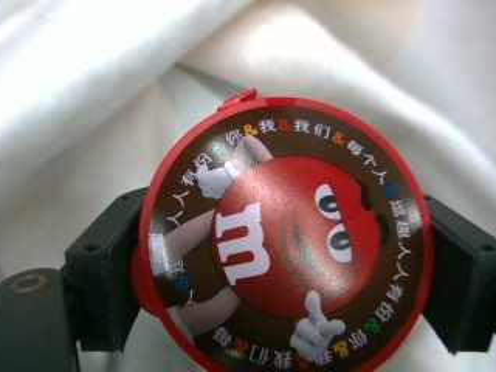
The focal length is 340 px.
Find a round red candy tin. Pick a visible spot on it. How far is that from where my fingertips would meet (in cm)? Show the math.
Where the fingertips would meet: pixel (269, 211), depth ≈ 11.2 cm
Round red candy tin: pixel (282, 259), depth ≈ 7.6 cm
Ahead = object depth − fingertip depth = 7.6 − 11.2 = -3.6 cm
Right of the fingertips ≈ 0.0 cm
Down from the fingertips ≈ 0.8 cm
Straight-line distance = √(ahead² + right² + down²) = √((-3.6)² + 0.0² + 0.8²) = 3.7 cm
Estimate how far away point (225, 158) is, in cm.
7.9
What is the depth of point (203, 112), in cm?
16.2
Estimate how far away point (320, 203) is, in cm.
7.8
